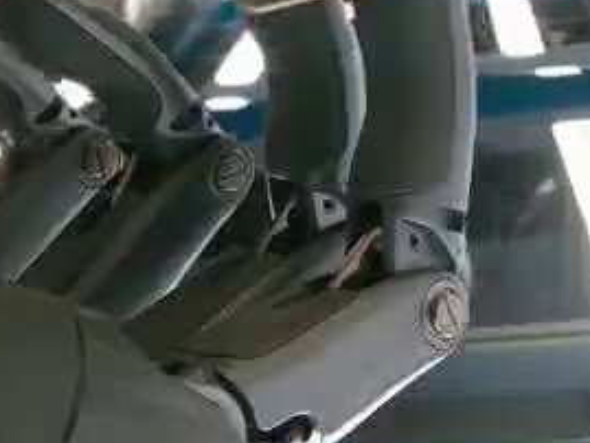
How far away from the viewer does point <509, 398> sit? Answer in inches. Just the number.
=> 96.6
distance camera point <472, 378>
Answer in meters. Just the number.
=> 2.435
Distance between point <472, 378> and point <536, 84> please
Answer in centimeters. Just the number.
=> 168.6
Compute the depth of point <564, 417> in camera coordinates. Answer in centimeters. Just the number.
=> 243.6
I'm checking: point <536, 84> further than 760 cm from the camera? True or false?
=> False.
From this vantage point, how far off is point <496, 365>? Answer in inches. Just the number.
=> 94.5
